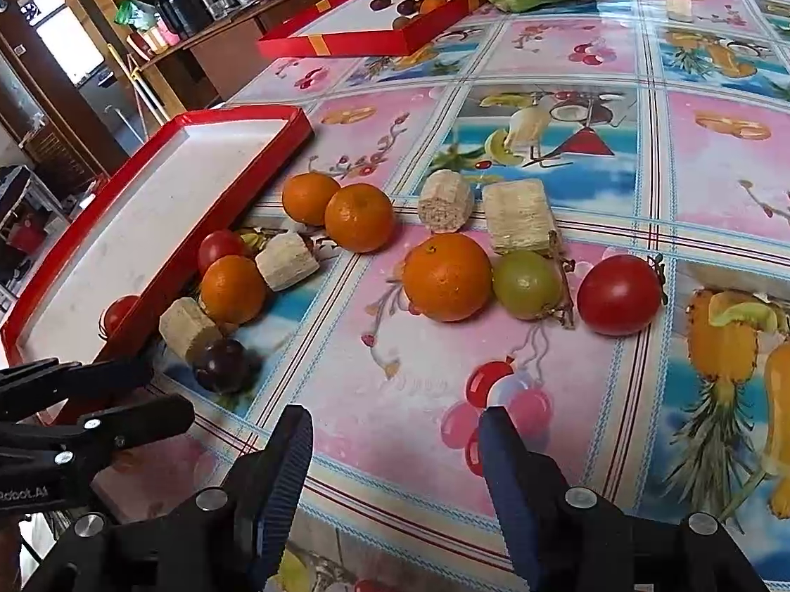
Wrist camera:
Horizontally speaking, is the orange near (449,275) between the red tomato near (620,292) and the right edge of the image? no
Taking x as the pixel column, increasing rightward, which object would argmin over x return: the red tomato near (620,292) or the orange near (449,275)? the orange
